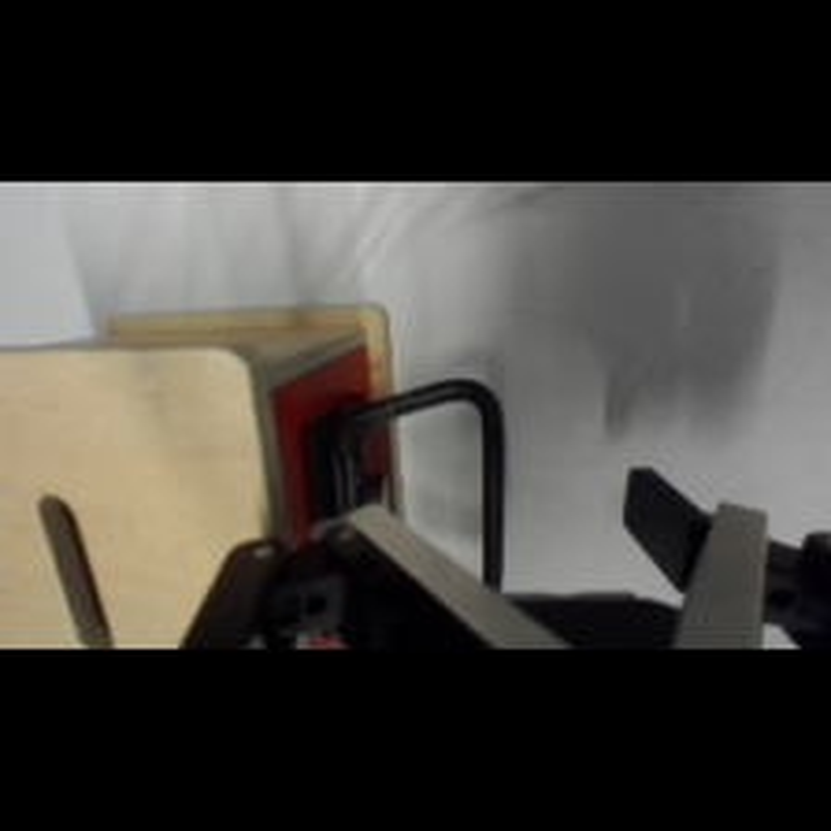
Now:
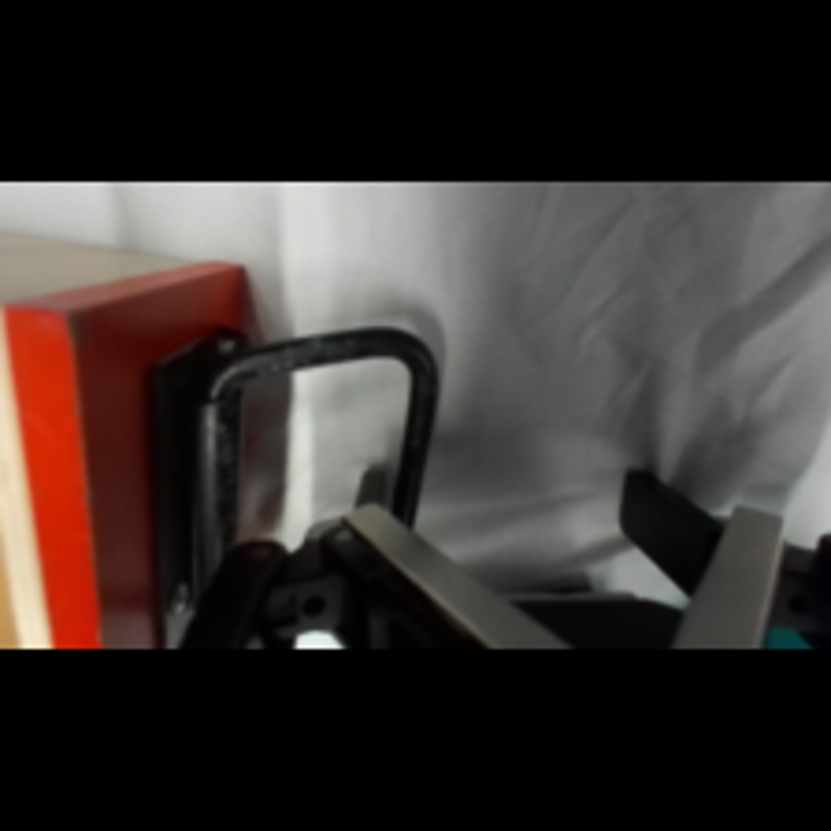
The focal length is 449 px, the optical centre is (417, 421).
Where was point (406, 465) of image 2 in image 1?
moved
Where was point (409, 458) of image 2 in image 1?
moved
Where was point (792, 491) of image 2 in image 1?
out of view
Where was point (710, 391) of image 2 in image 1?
out of view
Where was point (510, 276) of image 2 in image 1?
out of view
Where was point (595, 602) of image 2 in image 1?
on the gripper
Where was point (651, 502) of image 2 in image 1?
on the gripper
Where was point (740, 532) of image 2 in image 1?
on the gripper
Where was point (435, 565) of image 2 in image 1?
on the gripper
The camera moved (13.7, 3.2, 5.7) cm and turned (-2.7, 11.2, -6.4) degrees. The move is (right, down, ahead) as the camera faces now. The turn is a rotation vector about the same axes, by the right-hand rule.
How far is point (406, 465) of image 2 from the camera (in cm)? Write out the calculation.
Match in image 1: it moved, so can't triangulate
Depth ≈ 13.9 cm
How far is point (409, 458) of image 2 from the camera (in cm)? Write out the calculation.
Match in image 1: it moved, so can't triangulate
Depth ≈ 13.8 cm
